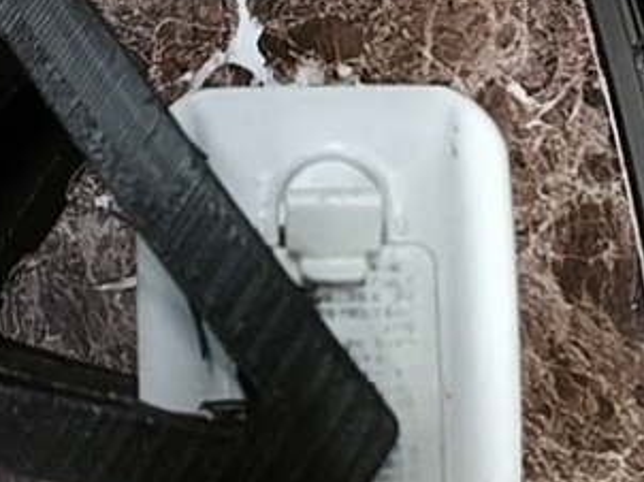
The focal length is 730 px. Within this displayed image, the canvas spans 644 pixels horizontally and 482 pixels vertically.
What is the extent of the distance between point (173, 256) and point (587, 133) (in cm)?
16.1

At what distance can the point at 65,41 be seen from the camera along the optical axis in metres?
0.07

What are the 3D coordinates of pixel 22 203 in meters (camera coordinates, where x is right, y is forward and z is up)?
(-0.044, 0.102, 0.005)

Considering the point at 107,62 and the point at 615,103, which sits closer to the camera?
the point at 107,62

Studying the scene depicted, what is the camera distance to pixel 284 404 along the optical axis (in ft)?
0.24

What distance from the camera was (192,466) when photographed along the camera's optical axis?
0.07 metres

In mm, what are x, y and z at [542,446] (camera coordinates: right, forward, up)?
(62, 196, -59)

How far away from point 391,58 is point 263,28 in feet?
0.16

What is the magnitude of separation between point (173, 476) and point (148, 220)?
0.03m

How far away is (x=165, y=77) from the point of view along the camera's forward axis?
253 millimetres

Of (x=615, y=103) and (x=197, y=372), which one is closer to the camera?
(x=197, y=372)

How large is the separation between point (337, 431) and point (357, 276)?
18 millimetres

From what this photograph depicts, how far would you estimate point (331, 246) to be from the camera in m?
0.08

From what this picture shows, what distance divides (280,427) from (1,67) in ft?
0.16

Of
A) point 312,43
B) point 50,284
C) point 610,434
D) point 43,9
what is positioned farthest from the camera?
point 50,284

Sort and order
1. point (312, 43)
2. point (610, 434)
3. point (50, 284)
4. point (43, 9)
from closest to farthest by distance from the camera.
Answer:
1. point (43, 9)
2. point (610, 434)
3. point (312, 43)
4. point (50, 284)

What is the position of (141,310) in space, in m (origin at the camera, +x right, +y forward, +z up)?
(-0.020, 0.081, -0.008)

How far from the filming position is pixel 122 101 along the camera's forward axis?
2.70 inches

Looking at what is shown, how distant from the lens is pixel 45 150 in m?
0.10

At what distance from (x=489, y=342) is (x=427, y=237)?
14 mm

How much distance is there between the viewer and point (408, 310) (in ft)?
0.27

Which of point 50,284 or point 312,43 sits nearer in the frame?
point 312,43

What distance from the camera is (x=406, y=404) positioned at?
0.263 feet
